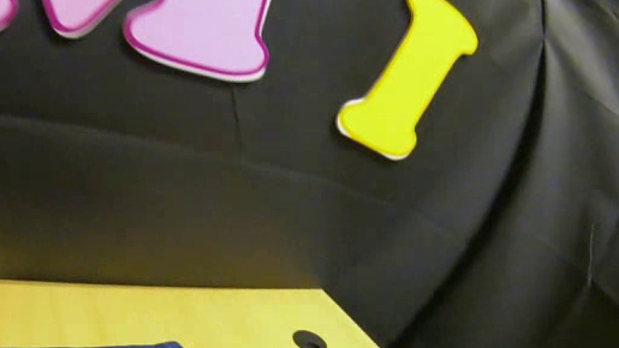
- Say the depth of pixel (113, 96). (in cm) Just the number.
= 29.6
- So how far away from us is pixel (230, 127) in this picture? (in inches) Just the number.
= 14.9
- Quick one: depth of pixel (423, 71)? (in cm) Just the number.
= 48.9
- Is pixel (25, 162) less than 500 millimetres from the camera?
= Yes
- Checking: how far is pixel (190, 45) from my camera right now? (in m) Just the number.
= 0.315
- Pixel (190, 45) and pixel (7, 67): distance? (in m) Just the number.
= 0.154
